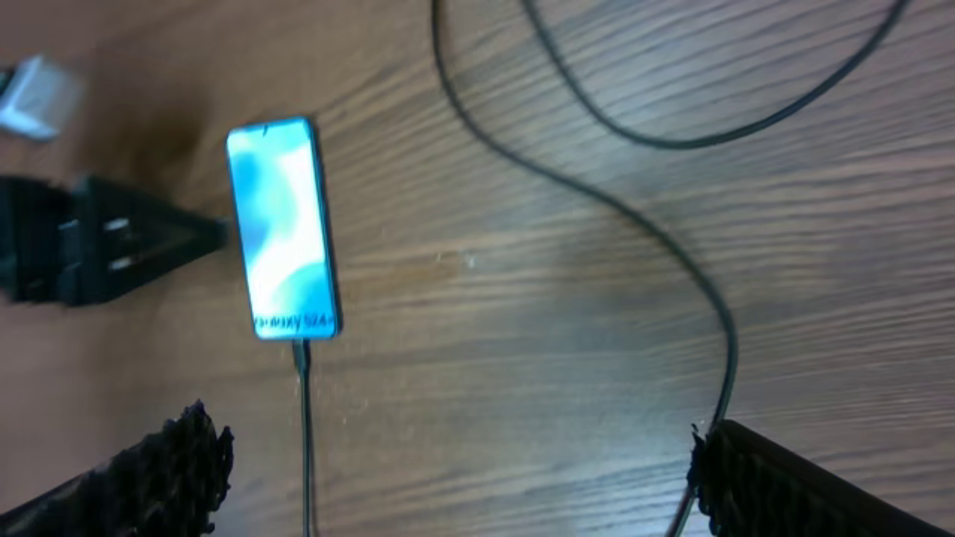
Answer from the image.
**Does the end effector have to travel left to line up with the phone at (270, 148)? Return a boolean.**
true

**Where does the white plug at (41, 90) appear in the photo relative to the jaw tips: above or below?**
above

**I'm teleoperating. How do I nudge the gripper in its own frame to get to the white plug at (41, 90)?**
left by 23.7 centimetres / up by 5.0 centimetres / forward by 20.4 centimetres

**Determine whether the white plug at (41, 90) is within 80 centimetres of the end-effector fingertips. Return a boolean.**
true

